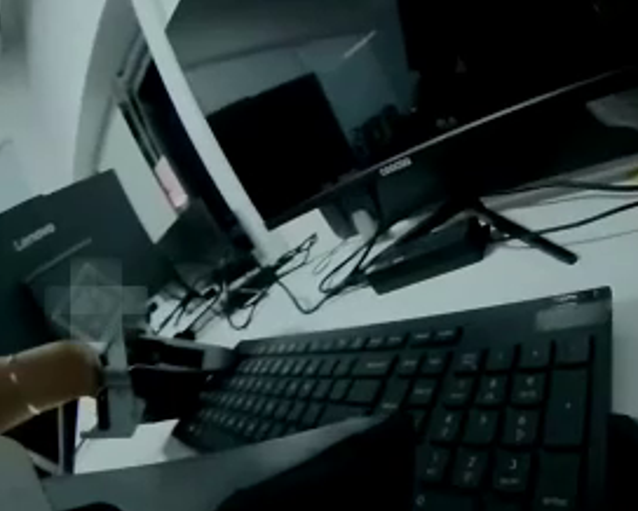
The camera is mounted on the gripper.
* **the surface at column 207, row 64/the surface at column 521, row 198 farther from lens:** The surface at column 207, row 64
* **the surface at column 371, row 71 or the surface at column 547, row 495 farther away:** The surface at column 371, row 71
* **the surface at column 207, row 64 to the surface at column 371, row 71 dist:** 293mm
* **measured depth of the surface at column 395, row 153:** 354mm
